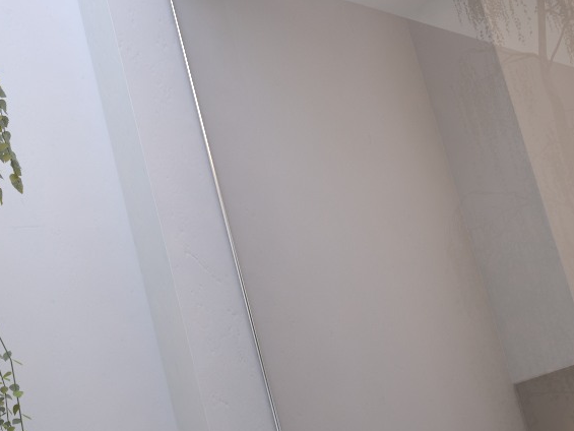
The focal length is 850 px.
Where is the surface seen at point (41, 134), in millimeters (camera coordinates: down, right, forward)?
(-282, -878, 3398)

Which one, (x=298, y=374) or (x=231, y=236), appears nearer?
(x=298, y=374)

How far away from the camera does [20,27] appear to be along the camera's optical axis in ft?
11.6

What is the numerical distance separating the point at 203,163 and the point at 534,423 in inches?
69.8

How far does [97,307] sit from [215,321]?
1.37 feet

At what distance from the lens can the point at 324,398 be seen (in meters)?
3.07

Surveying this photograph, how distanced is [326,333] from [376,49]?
999mm

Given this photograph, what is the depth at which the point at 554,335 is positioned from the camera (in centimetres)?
236

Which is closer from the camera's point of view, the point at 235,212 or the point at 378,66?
the point at 378,66

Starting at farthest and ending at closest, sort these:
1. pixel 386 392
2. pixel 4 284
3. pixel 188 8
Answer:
pixel 188 8
pixel 4 284
pixel 386 392

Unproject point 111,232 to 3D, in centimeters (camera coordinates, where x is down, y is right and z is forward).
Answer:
(7, -64, 341)

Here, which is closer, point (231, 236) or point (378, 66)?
point (378, 66)

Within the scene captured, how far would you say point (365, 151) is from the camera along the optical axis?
9.66 ft

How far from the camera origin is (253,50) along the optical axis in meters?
3.39

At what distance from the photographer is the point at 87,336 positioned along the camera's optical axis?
318 cm

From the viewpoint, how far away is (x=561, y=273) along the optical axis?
235 centimetres

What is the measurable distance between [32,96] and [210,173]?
2.26ft

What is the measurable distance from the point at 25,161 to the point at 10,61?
40 centimetres

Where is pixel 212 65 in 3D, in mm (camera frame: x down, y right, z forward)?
(-584, -289, 3580)

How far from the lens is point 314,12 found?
3142 millimetres

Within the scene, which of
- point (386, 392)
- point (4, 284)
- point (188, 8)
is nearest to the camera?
point (386, 392)

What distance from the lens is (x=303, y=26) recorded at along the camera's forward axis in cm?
318

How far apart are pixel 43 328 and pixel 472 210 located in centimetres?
152
